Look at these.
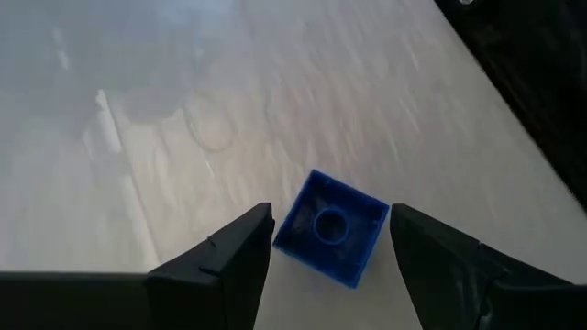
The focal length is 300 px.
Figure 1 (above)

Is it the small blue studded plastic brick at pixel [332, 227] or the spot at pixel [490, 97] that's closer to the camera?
The small blue studded plastic brick at pixel [332, 227] is closer.
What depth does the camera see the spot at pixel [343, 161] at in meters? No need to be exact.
Approximately 0.14 metres.
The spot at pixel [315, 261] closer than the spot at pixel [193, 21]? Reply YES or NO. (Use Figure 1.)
YES.
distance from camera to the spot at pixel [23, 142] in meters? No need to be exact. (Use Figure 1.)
The camera is 0.14 metres from the spot at pixel [23, 142].
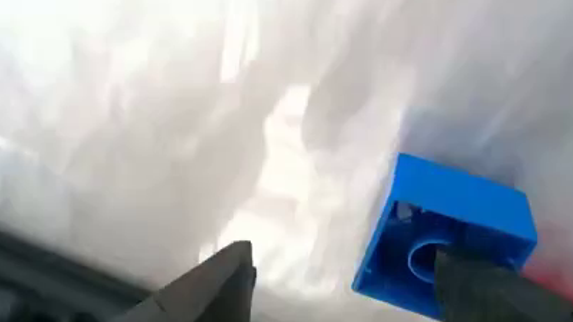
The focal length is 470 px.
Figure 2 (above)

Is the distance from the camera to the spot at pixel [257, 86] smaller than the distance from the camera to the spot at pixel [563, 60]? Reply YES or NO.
NO.
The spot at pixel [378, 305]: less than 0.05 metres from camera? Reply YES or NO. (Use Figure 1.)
NO.
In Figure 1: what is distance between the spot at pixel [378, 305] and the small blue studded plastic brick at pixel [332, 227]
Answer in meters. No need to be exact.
I get 0.04 metres.
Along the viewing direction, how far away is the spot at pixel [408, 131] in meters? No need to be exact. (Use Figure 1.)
0.15 metres or so.
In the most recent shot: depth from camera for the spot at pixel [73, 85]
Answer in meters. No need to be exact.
Roughly 0.13 metres from the viewpoint.
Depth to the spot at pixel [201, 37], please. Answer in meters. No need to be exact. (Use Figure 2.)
Somewhere near 0.11 metres.
